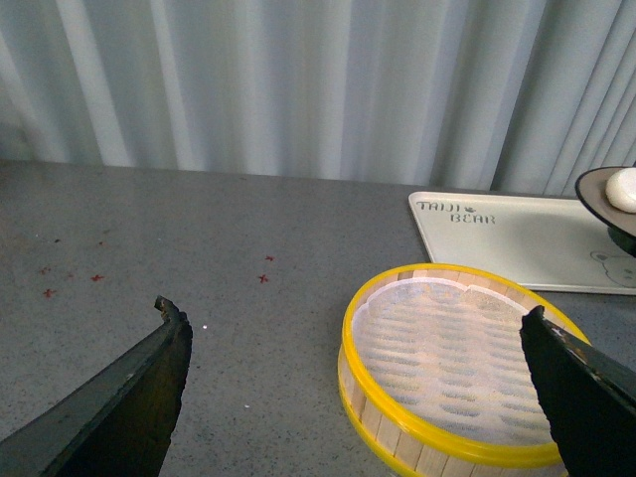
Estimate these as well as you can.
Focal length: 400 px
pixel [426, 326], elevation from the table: 22 millimeters
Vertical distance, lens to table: 301 millimeters
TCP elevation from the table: 230 millimeters
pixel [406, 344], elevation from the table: 23 millimeters
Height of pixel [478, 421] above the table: 18 millimeters
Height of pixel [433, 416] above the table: 19 millimeters
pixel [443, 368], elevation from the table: 21 millimeters
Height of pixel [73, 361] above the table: 0 millimeters
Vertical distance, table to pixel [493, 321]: 22 millimeters
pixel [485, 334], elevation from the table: 21 millimeters
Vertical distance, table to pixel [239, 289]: 0 millimeters
